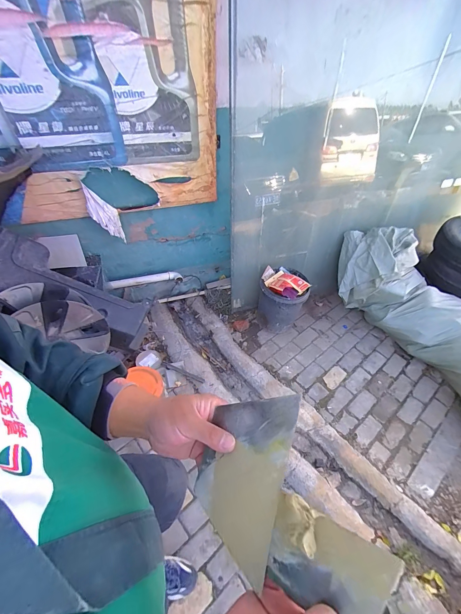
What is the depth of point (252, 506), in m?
0.304
